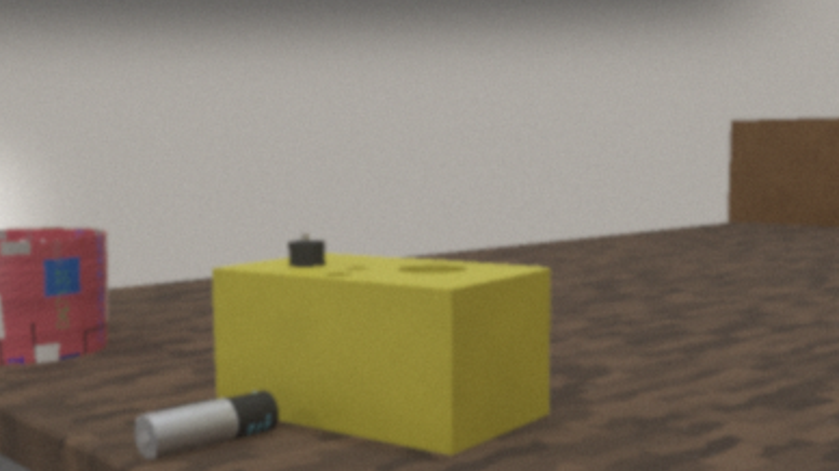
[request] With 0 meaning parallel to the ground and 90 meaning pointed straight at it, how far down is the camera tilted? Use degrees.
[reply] 5
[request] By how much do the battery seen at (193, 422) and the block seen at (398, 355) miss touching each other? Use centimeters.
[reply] 1.7
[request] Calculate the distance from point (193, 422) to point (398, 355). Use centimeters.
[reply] 10.2
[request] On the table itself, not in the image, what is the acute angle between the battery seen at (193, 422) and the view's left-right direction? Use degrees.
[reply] 45
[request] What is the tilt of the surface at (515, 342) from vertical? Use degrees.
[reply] 0
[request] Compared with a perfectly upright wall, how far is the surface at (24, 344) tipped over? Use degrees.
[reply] 4
